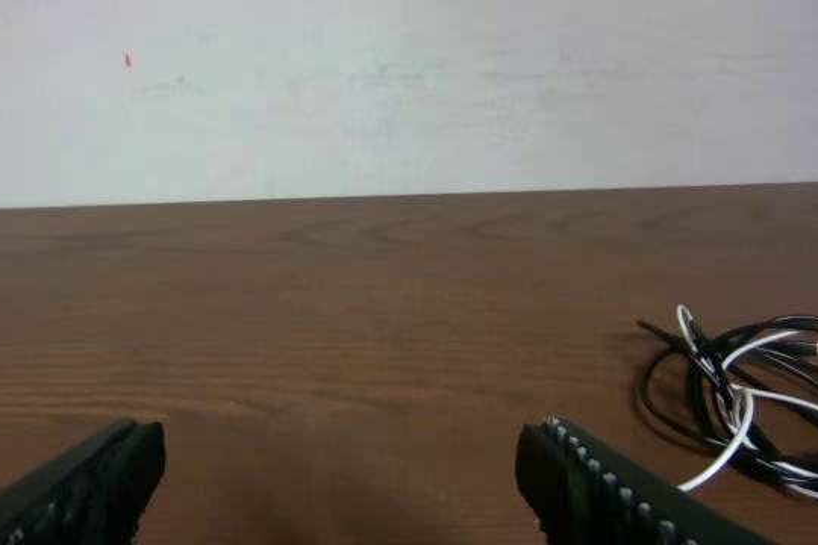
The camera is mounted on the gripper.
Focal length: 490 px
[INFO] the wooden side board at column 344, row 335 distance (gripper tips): 29cm
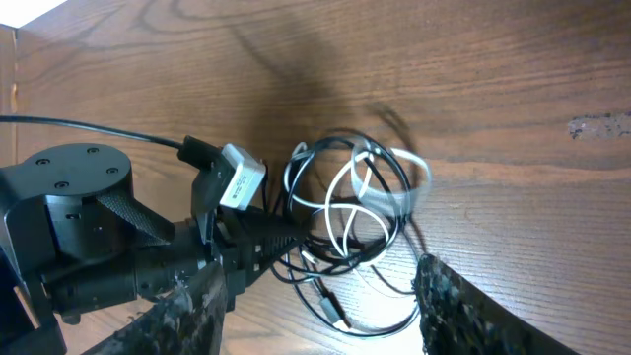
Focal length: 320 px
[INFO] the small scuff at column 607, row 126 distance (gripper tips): 26cm
